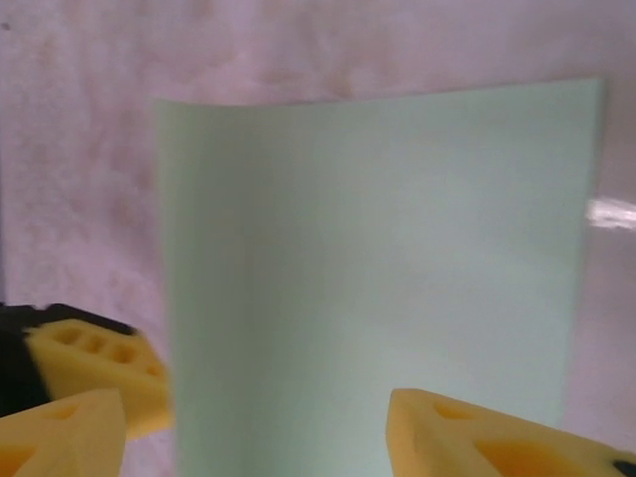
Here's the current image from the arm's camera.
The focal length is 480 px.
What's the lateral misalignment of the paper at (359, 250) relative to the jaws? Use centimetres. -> 3.5 cm to the right
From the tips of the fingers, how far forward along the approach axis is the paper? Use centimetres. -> 7.4 cm
